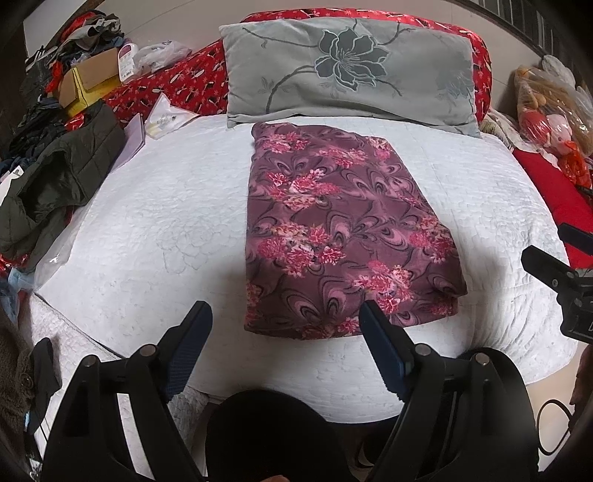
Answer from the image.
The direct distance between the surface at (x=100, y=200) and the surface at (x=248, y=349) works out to 44.8 centimetres.
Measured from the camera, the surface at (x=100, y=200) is 36.8 centimetres away.
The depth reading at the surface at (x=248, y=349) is 20.9 centimetres.
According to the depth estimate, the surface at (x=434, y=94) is 35.4 centimetres from the camera.
